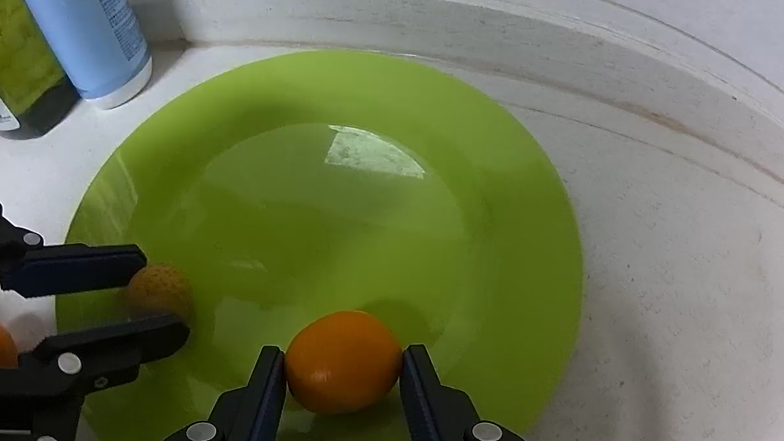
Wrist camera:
width of the orange in scene (mm): 35
farther from viewpoint the blue-and-white pump bottle vs the orange: blue-and-white pump bottle
camera depth of the plate (mm): 165
